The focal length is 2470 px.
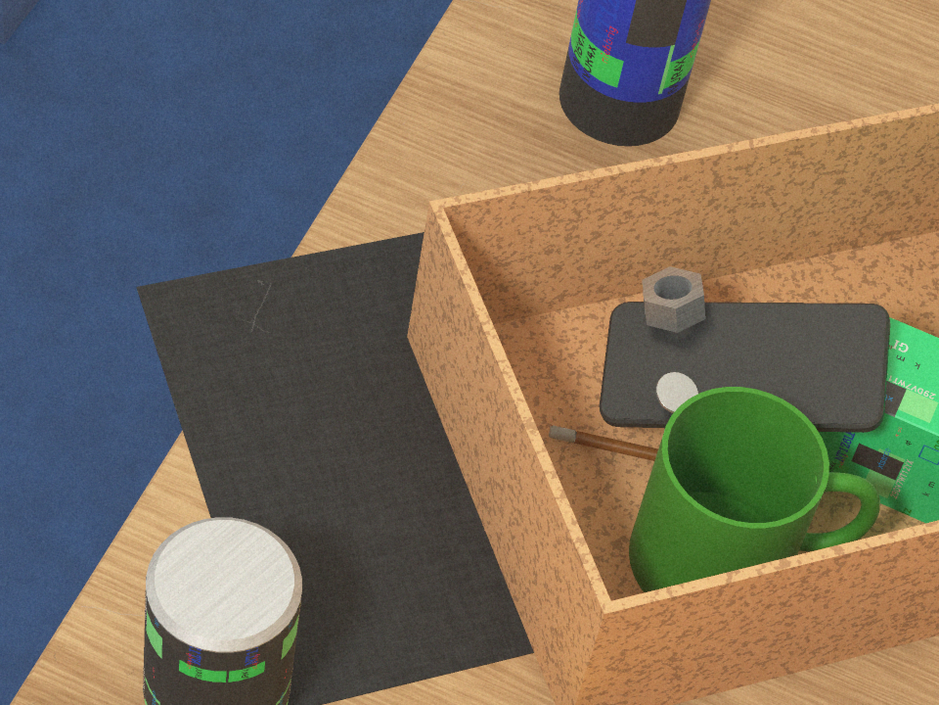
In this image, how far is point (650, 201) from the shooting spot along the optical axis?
136.7 cm

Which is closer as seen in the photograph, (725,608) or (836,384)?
(725,608)

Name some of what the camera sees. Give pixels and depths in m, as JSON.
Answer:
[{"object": "can", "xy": [221, 616], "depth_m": 1.157}, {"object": "nut", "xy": [673, 299], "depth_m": 1.355}]

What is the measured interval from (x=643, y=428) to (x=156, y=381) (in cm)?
115.4

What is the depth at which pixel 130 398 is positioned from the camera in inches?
96.28

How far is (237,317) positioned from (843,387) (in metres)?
0.34

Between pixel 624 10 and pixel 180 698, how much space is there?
0.49 metres

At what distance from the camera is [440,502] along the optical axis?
1340mm

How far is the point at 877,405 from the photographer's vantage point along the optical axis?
1298mm

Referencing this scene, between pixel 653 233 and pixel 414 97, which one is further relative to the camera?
pixel 414 97

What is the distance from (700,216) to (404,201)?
183mm

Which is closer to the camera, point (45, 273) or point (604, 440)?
point (604, 440)

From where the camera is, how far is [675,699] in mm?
1279

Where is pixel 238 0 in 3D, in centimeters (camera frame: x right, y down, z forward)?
(-26.0, -39.5, 278.2)

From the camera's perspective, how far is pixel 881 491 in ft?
4.47

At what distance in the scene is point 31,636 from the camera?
7.466 ft

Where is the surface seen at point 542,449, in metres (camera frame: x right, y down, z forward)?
(0.036, 0.048, 1.222)

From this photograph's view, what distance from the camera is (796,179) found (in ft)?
4.59
